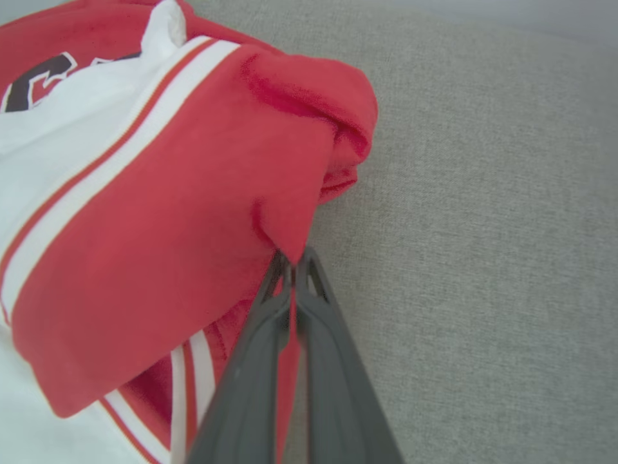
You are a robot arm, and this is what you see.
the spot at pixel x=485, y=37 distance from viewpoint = 17.9 centimetres.
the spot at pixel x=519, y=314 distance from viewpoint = 13.8 centimetres.
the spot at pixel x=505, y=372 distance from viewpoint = 13.3 centimetres.
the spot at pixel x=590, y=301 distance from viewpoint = 13.9 centimetres.
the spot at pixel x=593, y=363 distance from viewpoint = 13.4 centimetres.
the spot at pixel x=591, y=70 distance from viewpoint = 17.4 centimetres.
